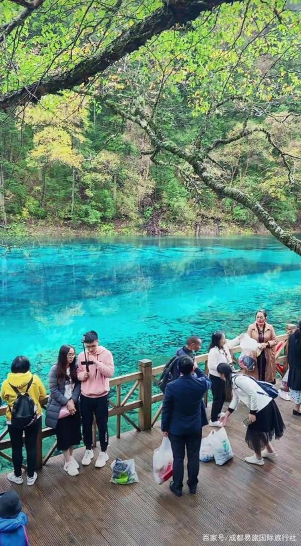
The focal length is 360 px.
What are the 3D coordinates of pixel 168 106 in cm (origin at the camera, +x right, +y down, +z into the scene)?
(114, -1063, 2267)

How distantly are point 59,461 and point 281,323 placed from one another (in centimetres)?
1037

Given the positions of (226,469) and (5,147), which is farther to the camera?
(5,147)

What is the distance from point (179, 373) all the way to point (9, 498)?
5.98 ft

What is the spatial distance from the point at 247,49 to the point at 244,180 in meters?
24.2

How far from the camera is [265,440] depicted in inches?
144

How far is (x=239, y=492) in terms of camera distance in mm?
3305

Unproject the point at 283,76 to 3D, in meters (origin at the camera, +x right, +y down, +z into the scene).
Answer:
(1.68, -2.49, 4.50)

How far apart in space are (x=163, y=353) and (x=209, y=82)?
6918 mm

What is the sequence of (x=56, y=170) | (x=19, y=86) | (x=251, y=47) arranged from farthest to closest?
(x=56, y=170) > (x=251, y=47) > (x=19, y=86)

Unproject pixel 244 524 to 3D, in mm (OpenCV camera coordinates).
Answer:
(775, 2068, 2924)

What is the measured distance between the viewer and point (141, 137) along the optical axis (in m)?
28.3

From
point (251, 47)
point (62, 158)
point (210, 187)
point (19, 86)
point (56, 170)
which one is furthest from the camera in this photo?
point (56, 170)

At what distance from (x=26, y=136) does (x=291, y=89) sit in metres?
25.6

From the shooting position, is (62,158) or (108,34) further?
(62,158)

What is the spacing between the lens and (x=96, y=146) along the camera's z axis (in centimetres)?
2923

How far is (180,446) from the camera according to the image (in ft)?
10.4

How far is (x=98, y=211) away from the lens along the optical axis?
3106 cm

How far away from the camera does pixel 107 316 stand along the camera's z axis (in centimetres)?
1359

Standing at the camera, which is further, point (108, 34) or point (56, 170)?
point (56, 170)

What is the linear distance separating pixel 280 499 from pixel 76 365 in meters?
2.27

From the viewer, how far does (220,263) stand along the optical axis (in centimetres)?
2298

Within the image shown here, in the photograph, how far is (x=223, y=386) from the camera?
4430mm
